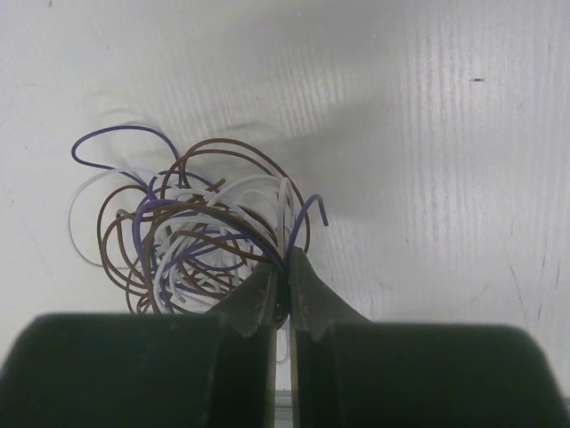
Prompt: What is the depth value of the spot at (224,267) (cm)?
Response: Roughly 18.7 cm.

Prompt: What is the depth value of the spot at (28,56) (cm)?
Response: Roughly 20.4 cm.

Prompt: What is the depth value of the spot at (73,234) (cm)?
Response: Roughly 24.0 cm.

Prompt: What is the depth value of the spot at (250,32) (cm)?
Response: Roughly 17.6 cm.

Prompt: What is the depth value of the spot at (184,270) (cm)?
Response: Roughly 18.9 cm.

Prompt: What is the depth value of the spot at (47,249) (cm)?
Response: Roughly 24.9 cm.

